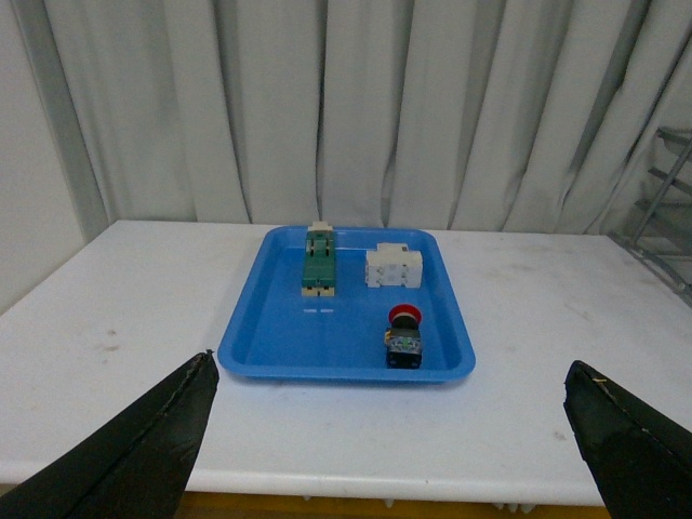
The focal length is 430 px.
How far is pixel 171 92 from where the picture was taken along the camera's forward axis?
63.5 cm

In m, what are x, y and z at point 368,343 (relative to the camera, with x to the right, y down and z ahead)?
(0.026, 0.090, 0.501)

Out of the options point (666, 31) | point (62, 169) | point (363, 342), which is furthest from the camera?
point (62, 169)

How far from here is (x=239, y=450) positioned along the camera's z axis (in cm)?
37.9

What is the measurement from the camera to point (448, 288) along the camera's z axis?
55.2 cm

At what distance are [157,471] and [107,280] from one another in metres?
0.62

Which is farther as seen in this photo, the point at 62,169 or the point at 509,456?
the point at 62,169

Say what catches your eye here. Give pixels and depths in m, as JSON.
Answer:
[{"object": "button", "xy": [406, 336], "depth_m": 0.457}]

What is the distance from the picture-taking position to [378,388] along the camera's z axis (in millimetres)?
445

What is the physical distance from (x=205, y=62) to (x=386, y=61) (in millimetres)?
254

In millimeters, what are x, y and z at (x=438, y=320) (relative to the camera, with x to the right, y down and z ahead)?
(114, 67, 531)

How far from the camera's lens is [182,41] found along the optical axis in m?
0.59

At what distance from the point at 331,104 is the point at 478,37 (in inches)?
8.68

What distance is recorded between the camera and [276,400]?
42.8 centimetres

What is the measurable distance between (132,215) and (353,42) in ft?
1.57

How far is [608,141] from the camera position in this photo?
2.130 ft

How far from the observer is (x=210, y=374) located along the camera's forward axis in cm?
9.7

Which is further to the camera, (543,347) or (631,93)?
(631,93)
